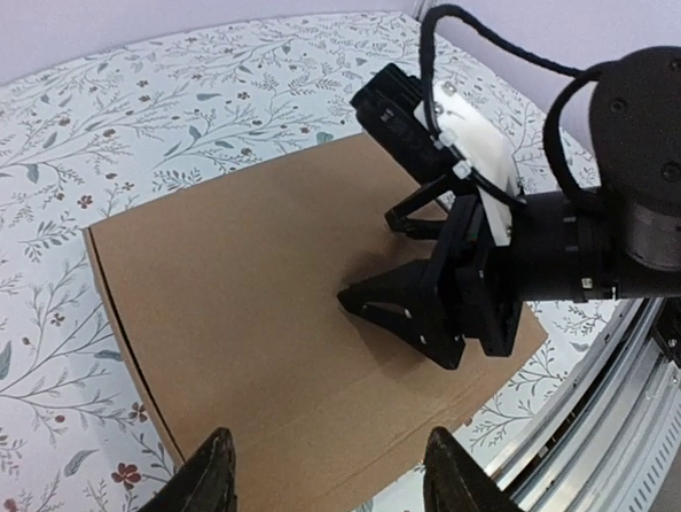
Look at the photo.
> What is the true 3D distance from pixel [582, 387] to the box at [232, 287]? Answer in mm. Number only.
325
> What is the true 3D distance from pixel [519, 311] to pixel [204, 457]? Answer in mm. Number only.
180
> What is the true 3D distance from pixel [447, 393] to pixel [357, 382]? Answer in mm. Number only.
57
> What is the true 3D distance from pixel [505, 371] to pixel [250, 417]? Answer in mm. Number only.
163
> Of the box at [232, 287] and pixel [250, 417], which one is farther from the camera?
box at [232, 287]
> Which is farther from the spot the photo was taken from, pixel [582, 387] or pixel [447, 393]?
pixel [582, 387]
> Does pixel [519, 311] or pixel [204, 457] sit farther from the camera?
pixel [519, 311]
